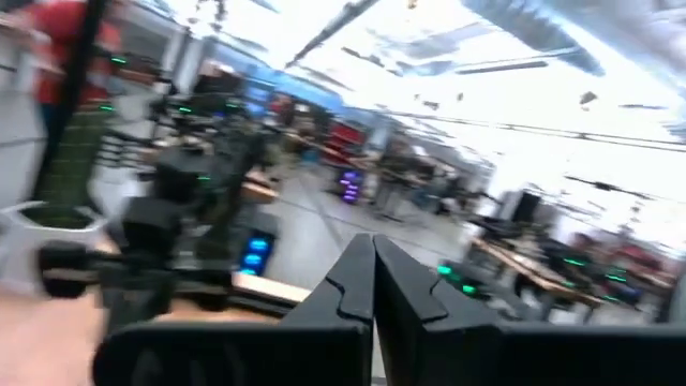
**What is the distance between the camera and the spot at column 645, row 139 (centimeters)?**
I'd estimate 405.1 cm.

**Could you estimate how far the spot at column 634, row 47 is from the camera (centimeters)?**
Its depth is about 368.9 cm.

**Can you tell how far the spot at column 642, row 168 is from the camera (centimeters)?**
It's roughly 411.8 cm from the lens.

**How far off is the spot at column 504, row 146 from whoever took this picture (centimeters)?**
Roughly 515.9 cm.

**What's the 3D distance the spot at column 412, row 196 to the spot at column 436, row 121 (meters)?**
Just about 1.301 m.

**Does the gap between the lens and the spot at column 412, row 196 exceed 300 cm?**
yes

